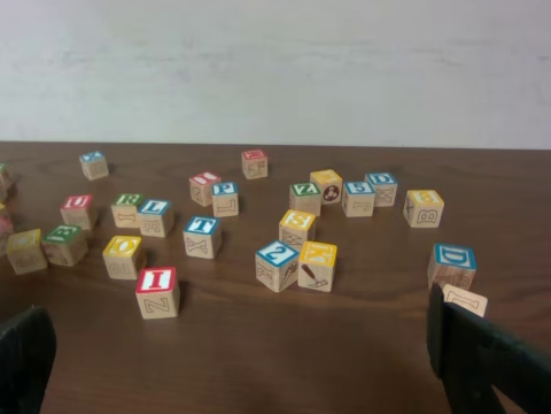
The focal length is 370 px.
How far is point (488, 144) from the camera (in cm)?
55.8
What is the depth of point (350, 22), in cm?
50.8
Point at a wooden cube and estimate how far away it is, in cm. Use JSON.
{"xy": [156, 292], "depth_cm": 29.6}
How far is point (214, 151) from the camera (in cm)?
60.6
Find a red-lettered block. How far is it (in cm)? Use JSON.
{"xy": [77, 208], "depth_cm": 41.4}
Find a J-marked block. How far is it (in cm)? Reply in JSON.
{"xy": [277, 258], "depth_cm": 32.3}
